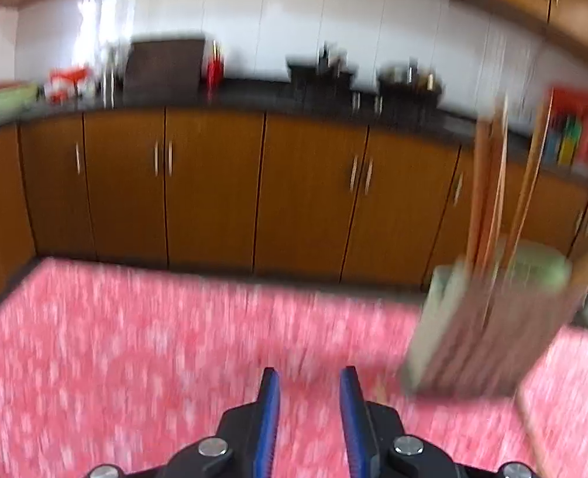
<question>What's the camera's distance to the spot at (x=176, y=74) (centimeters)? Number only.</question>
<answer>164.4</answer>
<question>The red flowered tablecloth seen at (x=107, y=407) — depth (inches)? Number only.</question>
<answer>9.8</answer>
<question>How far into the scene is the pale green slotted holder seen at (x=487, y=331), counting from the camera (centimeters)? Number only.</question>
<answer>25.3</answer>
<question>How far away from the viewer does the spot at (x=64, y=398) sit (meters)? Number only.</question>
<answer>0.247</answer>
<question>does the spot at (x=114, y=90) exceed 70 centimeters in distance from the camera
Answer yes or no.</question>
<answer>yes</answer>
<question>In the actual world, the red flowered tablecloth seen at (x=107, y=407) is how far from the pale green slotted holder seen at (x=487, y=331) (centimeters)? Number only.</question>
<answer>32.4</answer>
